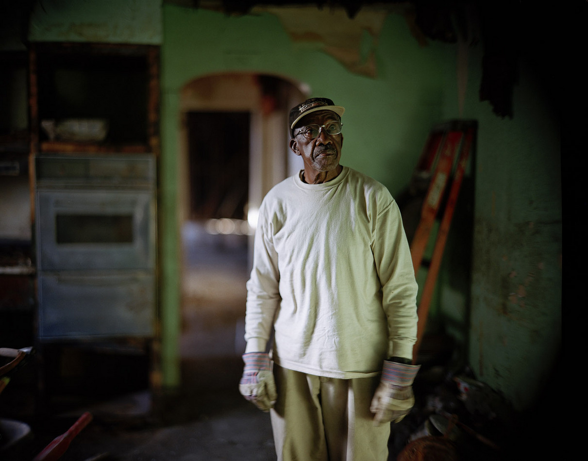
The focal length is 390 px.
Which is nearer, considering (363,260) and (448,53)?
(363,260)

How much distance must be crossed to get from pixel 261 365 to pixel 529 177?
1.64 metres

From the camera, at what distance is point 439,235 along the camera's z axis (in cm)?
254

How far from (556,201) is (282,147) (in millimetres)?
4289

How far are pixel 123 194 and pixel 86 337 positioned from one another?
1008 millimetres

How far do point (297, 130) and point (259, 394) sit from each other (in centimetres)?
107

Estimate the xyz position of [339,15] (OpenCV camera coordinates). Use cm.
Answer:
(33, -157, 284)

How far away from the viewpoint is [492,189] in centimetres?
234

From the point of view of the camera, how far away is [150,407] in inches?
110

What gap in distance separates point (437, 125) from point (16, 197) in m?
3.24

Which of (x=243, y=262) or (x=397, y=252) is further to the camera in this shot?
(x=243, y=262)

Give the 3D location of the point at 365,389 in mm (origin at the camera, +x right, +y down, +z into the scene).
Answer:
(277, 613, 1502)

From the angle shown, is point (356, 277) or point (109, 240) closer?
point (356, 277)

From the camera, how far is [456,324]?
2.74 m

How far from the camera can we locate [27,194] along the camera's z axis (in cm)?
310

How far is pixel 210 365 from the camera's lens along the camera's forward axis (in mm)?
3633

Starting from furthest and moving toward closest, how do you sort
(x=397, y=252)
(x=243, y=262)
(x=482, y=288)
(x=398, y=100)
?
(x=243, y=262)
(x=398, y=100)
(x=482, y=288)
(x=397, y=252)

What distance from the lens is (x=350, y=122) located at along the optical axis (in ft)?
9.60

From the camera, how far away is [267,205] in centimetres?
163

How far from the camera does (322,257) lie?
149 cm

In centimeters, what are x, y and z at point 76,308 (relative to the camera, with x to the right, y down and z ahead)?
(-148, 54, 266)

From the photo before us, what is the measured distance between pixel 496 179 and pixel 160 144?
7.47ft

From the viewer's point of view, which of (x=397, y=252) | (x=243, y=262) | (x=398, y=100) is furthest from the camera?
(x=243, y=262)
